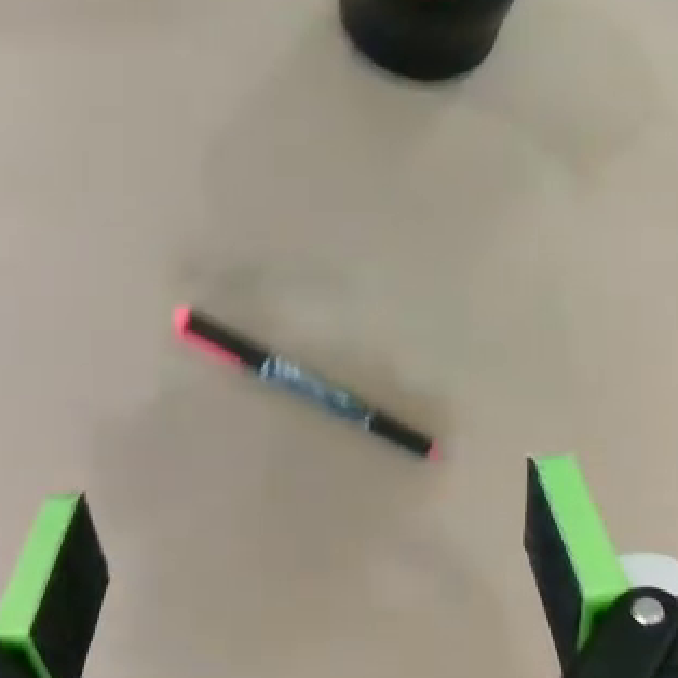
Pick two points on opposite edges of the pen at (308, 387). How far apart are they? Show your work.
True size ≈ 14.0 cm
Endpoints: (174, 316), (437, 457)
Apparent size = sqrt((437 - 174)^2 + (457 - 316)^2) = 298 px
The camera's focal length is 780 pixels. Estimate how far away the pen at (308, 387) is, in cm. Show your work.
Depth = focal length * true size / apparent size = 780 * 14.0 / 298 = 36.6 cm
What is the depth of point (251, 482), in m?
0.359
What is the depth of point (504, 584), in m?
0.353
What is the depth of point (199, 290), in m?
0.369
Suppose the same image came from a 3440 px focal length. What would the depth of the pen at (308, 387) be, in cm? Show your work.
Depth = focal length * true size / apparent size = 3440 * 14.0 / 298 = 161.6 cm
